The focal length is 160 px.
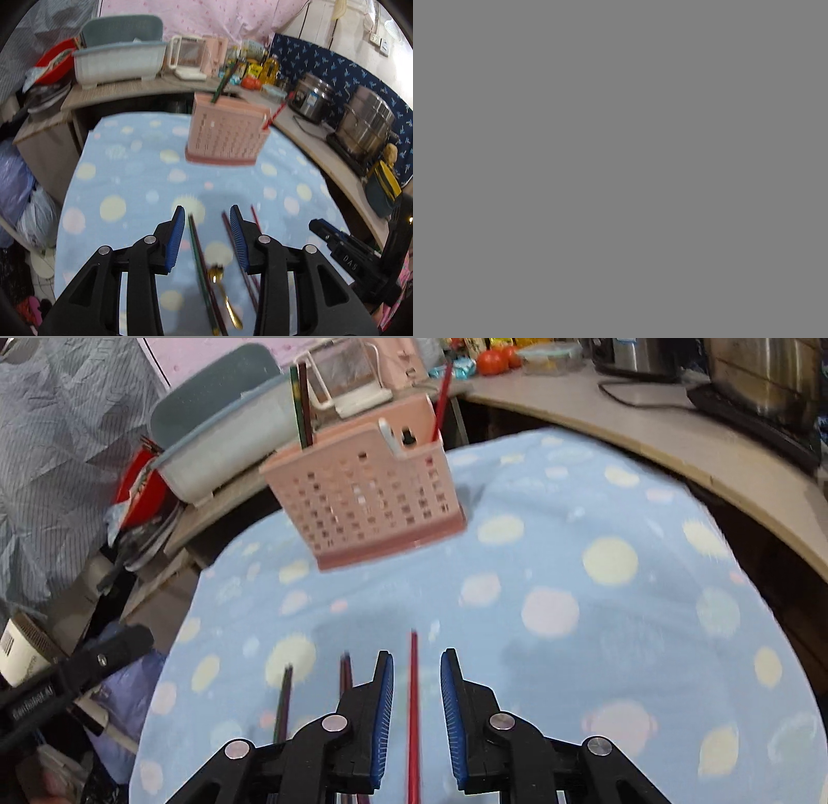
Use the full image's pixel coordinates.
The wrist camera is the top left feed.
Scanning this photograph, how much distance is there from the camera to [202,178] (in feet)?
1.111

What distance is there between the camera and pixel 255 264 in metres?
0.061

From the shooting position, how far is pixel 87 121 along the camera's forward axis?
51.4 cm

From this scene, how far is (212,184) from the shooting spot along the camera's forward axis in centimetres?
33.4

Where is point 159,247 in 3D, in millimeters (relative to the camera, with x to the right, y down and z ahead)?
(-24, 41, 72)

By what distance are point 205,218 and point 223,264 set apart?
0.090 m

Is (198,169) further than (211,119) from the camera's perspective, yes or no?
Yes

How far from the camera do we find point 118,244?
0.200 m

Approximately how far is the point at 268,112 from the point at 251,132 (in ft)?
0.268

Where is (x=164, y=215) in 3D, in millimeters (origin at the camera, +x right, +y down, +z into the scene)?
(-74, 82, 259)

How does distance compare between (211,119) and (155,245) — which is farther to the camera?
(211,119)

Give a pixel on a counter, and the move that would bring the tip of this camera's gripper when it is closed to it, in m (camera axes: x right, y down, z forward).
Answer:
[317,151], offset (0.435, -0.098, 0.383)

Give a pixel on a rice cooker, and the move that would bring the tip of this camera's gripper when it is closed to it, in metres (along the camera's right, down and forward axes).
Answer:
(312,99), offset (0.575, -0.405, 0.536)

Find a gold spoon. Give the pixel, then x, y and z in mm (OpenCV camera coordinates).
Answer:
(225, 292), at (27, 187, 184)

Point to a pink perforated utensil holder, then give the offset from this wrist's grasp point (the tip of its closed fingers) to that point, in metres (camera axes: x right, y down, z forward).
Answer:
(225, 132), offset (0.040, -0.108, 0.189)

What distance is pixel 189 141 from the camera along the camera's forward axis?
1.118ft

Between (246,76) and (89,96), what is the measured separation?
3.181 feet

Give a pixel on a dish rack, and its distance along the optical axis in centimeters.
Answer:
[119,64], 44.5 centimeters

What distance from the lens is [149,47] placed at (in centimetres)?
45.1

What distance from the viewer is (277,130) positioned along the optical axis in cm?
62.9

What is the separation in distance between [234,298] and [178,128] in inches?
17.32

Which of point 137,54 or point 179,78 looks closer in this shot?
point 137,54
